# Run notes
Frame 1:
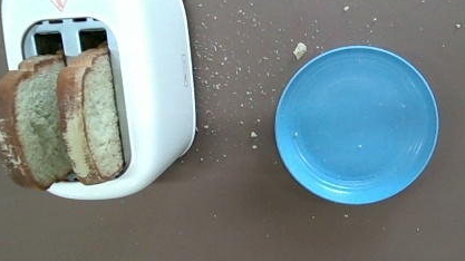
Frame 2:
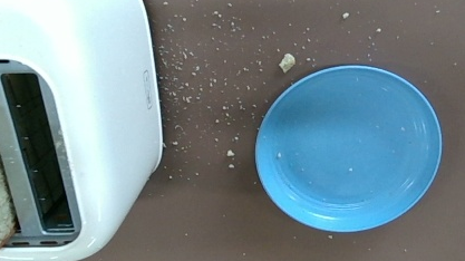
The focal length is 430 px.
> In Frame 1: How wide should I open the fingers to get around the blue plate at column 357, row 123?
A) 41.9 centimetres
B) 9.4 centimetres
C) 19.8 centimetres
C
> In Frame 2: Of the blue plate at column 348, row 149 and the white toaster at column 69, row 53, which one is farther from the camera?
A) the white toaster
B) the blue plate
B
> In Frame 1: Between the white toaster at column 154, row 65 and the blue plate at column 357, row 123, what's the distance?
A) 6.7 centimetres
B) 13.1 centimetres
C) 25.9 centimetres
C
